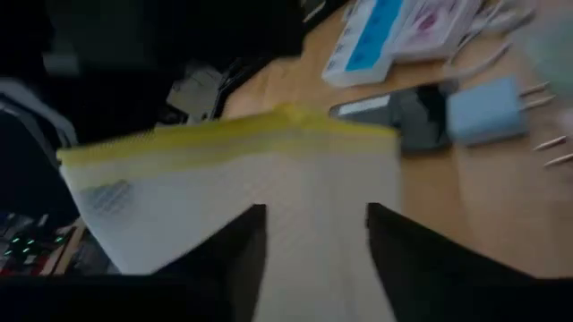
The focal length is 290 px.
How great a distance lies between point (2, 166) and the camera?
2.43 metres

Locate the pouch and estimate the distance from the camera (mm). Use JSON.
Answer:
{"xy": [234, 180], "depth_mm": 133}

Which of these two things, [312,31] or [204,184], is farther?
[312,31]

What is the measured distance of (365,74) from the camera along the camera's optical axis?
1.113ft

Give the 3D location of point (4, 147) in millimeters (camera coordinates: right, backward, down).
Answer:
(-2339, -2360, -137)

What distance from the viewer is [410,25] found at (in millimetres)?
313

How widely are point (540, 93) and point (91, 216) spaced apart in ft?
0.97

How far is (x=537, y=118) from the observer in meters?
0.21

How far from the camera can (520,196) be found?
192 millimetres

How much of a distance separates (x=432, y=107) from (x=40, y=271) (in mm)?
3060

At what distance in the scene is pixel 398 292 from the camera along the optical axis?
0.08m

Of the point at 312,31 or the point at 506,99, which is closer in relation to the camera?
the point at 506,99

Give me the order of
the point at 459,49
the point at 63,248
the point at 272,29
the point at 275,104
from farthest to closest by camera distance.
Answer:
the point at 63,248 → the point at 275,104 → the point at 459,49 → the point at 272,29

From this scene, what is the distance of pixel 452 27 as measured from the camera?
272mm

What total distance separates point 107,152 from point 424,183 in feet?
0.75

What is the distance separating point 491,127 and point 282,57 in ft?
0.62

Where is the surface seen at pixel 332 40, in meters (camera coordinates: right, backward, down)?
(0.072, -0.472, -0.201)

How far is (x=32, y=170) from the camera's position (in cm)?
253.7
